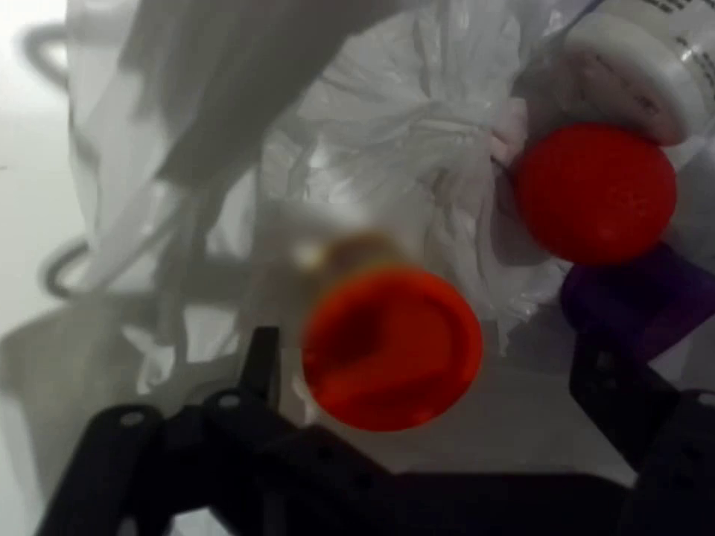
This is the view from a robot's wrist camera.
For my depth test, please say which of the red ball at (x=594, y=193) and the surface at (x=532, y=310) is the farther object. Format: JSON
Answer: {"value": "surface at (x=532, y=310)"}
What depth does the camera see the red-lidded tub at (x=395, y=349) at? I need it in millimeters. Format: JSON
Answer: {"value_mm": 155}
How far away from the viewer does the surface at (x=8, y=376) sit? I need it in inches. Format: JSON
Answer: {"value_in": 7.7}
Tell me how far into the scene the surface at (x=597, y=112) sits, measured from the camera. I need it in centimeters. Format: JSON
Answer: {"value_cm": 17.6}
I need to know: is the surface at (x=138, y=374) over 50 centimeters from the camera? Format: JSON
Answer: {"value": false}
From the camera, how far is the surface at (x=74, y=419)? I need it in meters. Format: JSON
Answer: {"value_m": 0.204}
